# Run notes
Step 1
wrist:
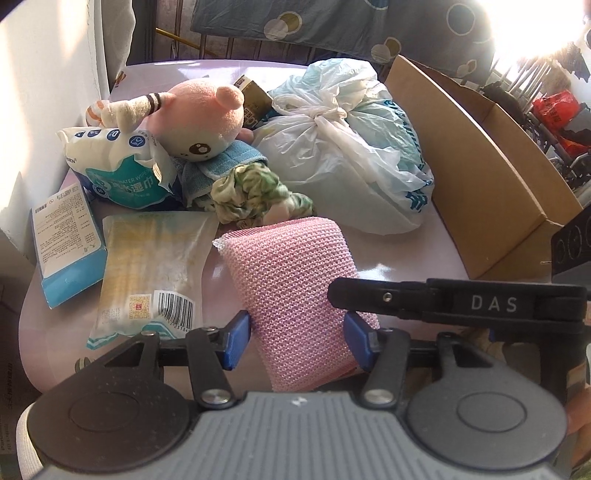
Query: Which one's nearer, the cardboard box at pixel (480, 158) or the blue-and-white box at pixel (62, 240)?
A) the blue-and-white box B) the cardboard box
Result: A) the blue-and-white box
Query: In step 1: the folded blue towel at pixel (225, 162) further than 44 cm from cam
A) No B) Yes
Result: A) No
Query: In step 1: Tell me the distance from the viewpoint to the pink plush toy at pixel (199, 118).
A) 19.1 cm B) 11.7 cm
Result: A) 19.1 cm
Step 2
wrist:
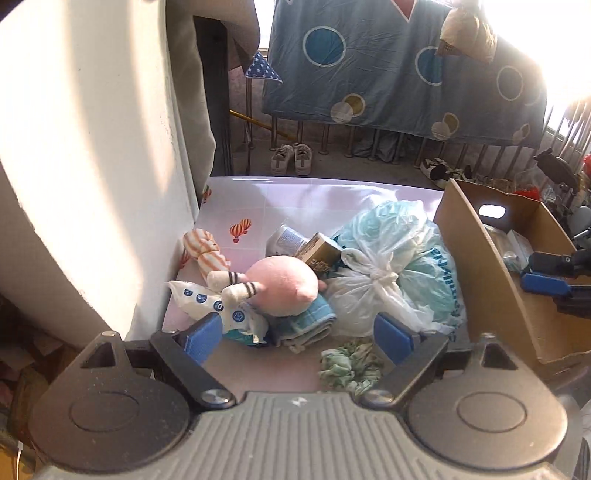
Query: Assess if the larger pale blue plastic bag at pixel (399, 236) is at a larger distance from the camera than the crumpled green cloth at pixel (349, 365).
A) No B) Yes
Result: B) Yes
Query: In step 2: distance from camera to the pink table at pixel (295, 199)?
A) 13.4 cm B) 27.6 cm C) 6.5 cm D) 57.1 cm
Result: D) 57.1 cm
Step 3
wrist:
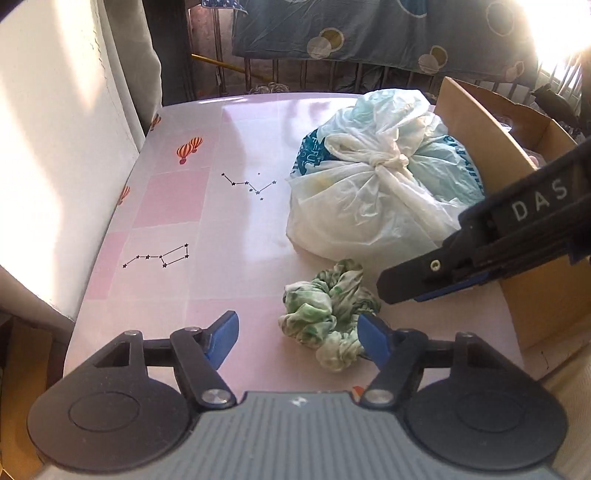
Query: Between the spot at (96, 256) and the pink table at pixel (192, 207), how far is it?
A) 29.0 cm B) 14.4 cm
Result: B) 14.4 cm
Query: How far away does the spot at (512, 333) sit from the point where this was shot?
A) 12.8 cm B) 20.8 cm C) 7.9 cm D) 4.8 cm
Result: B) 20.8 cm
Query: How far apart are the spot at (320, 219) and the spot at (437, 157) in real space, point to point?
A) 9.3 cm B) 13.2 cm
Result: B) 13.2 cm
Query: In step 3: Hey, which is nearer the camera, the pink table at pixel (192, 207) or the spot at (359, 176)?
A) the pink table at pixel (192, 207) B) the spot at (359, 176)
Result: B) the spot at (359, 176)
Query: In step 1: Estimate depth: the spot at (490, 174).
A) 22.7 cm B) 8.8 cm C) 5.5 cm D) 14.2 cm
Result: A) 22.7 cm
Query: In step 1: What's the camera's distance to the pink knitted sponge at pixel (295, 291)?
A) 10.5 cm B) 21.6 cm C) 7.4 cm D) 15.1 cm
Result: D) 15.1 cm
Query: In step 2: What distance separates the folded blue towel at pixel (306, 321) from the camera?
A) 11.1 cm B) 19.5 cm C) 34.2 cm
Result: C) 34.2 cm
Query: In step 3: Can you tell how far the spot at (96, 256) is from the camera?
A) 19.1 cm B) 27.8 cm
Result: B) 27.8 cm
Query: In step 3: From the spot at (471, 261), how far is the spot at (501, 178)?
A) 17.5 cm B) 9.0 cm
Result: A) 17.5 cm
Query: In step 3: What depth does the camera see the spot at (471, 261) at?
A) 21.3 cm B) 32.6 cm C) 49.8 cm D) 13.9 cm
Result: D) 13.9 cm
